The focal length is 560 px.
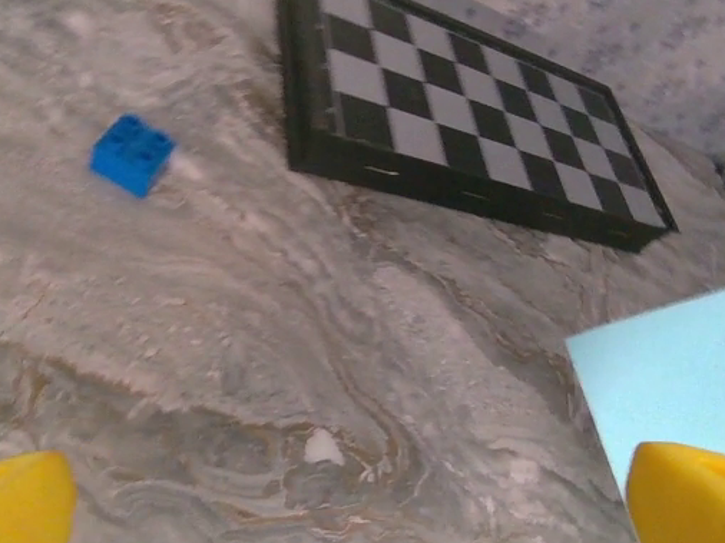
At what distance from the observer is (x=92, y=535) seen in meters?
0.214

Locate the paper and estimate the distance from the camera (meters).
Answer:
[682, 381], 0.302 meters

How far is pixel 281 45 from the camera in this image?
1.352 feet

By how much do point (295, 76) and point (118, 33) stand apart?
0.116 metres

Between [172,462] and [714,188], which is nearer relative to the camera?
[172,462]

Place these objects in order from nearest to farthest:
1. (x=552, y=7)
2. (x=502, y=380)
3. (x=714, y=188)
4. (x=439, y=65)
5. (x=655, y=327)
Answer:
(x=655, y=327), (x=502, y=380), (x=439, y=65), (x=552, y=7), (x=714, y=188)

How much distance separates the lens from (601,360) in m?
0.325

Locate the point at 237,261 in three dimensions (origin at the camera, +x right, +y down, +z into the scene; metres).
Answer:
(-0.069, -0.006, 0.309)

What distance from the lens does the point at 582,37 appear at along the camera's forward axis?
0.610 meters

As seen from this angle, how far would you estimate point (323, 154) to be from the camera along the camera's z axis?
35.1 cm

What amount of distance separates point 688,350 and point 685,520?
257 millimetres

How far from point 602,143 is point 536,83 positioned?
0.268 ft

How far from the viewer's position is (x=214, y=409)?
10.33 inches

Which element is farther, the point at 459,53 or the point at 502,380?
the point at 459,53

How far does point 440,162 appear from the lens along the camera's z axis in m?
0.379

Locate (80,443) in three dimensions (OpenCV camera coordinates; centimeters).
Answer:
(-11.6, 7.1, 22.7)

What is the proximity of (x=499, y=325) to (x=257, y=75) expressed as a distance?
242 mm

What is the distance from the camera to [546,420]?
1.211 ft
